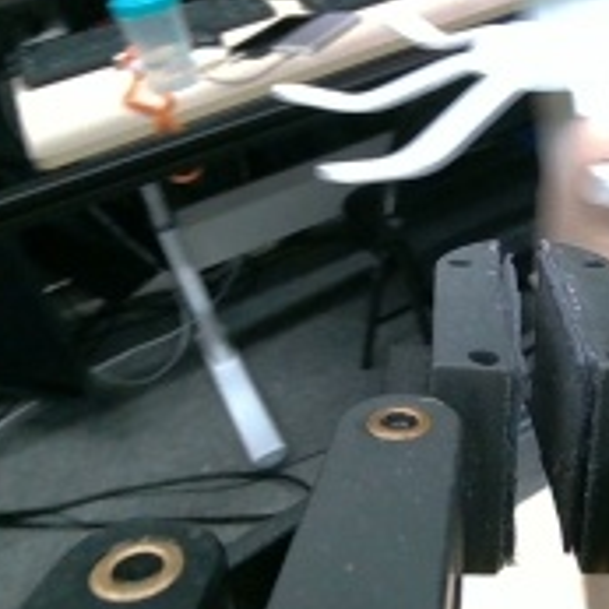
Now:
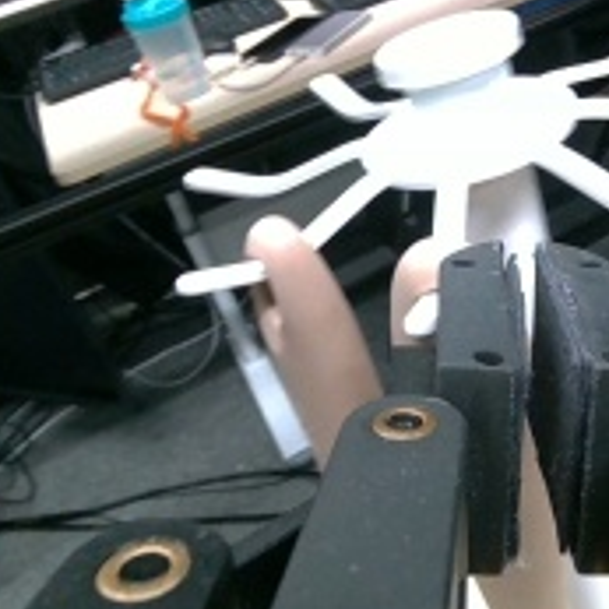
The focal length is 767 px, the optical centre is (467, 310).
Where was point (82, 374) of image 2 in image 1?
[45, 369]
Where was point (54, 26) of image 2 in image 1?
[34, 12]
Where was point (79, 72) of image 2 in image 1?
[59, 59]
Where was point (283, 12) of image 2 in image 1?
[271, 10]
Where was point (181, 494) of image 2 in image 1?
[144, 494]
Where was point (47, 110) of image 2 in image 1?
[26, 95]
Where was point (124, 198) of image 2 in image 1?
[105, 185]
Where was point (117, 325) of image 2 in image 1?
[83, 321]
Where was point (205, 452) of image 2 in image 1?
[171, 452]
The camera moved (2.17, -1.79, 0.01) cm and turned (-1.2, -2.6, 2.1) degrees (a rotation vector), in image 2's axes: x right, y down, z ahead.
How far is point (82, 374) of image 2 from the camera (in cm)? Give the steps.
Same point in image 1: (45, 369)
Lens distortion: small
Corrected for the turn = (45, 369) rotated by (1.2, 2.6, -2.1) degrees = (92, 366)
Shift in x = 92 − 82 = 10 px
Pixels from centre = 92 − 467 = -375 px
Depth = (focal length × move right − pixels from centre × move ahead) / shift = (767 × 2.17 − (-375) × 0.01) / 10 = (1664.39 − (-3.75)) / 10 = 1668.14 / 10 = 166.8 cm
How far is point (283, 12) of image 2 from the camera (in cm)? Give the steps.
Same point in image 1: (271, 10)
Lens distortion: small
Corrected for the turn = (271, 10) rotated by (1.2, 2.6, -2.1) degrees = (295, 1)
Shift in x = 295 − 283 = 12 px
Pixels from centre = 295 − 467 = -172 px
Depth = (focal length × move right − pixels from centre × move ahead) / shift = (767 × 2.17 − (-172) × 0.01) / 12 = (1664.39 − (-1.72)) / 12 = 1666.11 / 12 = 138.8 cm
